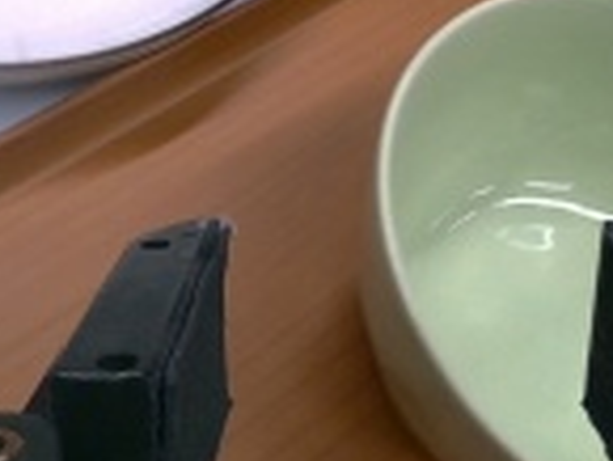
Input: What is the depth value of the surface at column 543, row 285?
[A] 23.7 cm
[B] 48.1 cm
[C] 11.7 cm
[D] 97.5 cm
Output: A
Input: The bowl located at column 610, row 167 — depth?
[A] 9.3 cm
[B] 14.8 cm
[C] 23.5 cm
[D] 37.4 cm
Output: C
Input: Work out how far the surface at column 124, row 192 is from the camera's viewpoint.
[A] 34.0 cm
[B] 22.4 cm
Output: B
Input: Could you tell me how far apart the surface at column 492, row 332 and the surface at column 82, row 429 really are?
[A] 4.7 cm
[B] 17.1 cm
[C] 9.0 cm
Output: B
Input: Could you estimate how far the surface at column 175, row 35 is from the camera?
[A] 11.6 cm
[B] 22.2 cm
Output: B
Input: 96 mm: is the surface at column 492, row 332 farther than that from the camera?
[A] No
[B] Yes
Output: B
